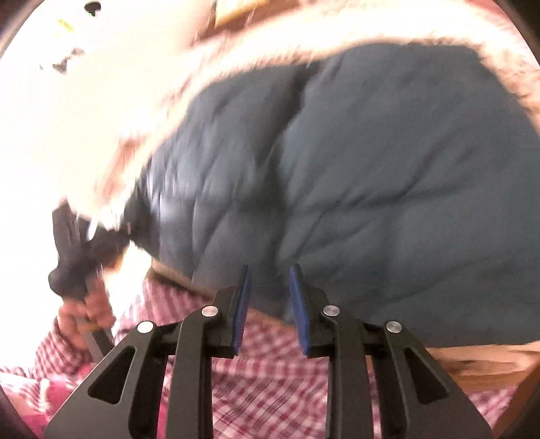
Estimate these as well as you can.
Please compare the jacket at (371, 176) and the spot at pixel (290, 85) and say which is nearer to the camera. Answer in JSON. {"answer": "jacket at (371, 176)"}
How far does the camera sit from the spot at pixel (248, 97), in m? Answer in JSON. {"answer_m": 0.233}
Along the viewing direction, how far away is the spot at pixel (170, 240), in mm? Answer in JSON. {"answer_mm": 269}
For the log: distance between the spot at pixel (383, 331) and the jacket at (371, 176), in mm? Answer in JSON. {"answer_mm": 124}
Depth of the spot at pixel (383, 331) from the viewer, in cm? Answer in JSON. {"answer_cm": 6.4}
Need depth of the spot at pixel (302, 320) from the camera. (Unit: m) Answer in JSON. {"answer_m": 0.077}
